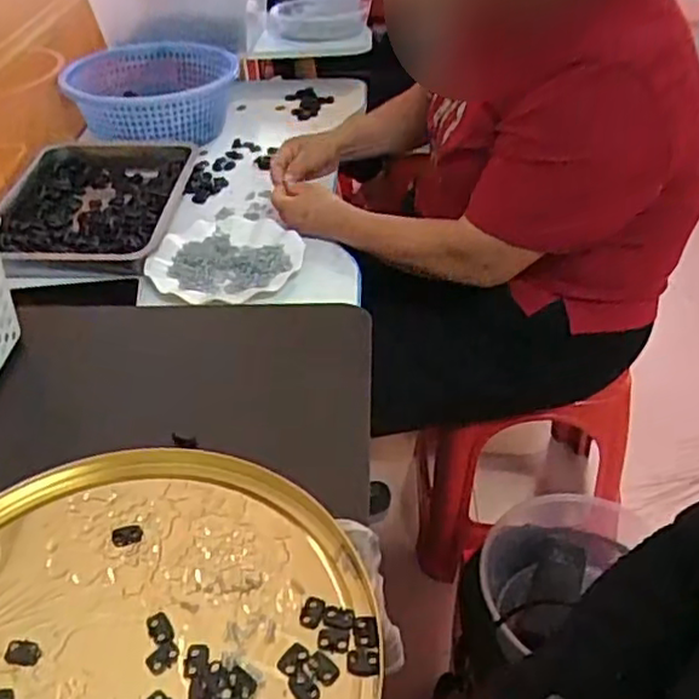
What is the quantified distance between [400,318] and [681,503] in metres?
1.48

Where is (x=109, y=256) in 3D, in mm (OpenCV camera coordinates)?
(-291, -113, 888)

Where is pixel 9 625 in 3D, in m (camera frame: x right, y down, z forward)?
(-0.198, 0.161, 0.427)

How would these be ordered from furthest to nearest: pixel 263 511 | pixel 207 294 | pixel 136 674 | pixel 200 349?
pixel 207 294 > pixel 200 349 > pixel 263 511 > pixel 136 674

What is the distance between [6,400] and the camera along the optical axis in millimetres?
684

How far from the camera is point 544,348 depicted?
939 mm

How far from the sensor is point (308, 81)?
4.666ft

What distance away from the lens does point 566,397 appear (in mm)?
1023

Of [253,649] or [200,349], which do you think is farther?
[200,349]

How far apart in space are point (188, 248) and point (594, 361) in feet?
1.82

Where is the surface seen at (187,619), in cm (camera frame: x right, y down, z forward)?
(-9.5, 15.8, 42.8)

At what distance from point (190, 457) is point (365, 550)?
0.14m

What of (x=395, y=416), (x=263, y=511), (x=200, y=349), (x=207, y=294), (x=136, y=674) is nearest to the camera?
(x=136, y=674)

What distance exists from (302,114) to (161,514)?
103.0 centimetres

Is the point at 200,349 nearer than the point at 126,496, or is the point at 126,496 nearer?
the point at 126,496

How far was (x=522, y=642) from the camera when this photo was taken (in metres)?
0.76

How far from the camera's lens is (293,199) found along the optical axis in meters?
0.96

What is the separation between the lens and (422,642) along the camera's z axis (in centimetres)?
126.1

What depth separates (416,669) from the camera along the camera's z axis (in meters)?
1.25

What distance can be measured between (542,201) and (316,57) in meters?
0.76

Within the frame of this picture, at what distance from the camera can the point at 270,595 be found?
0.44 m

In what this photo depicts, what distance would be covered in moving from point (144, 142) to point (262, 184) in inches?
8.34

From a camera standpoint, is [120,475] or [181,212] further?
[181,212]
